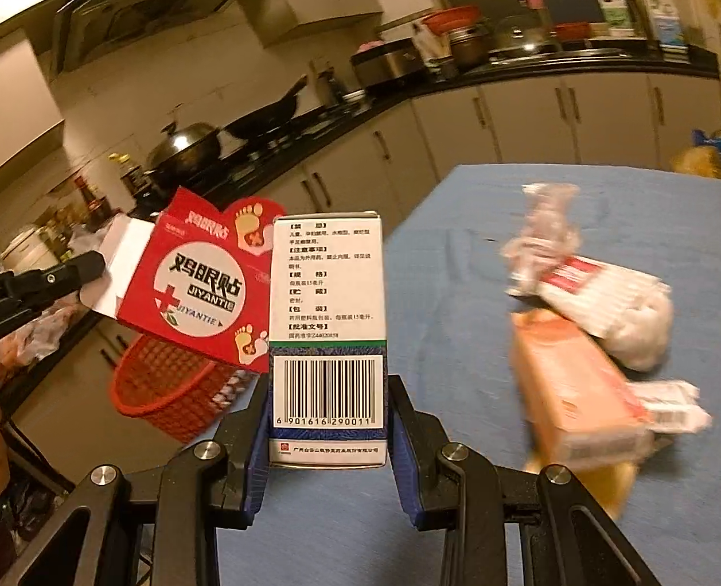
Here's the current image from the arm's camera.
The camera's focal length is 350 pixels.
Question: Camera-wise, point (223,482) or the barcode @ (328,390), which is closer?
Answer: point (223,482)

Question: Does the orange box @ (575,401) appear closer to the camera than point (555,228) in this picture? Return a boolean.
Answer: true

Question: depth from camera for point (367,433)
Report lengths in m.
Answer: about 0.090 m

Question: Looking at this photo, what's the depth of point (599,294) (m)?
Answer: about 0.226 m

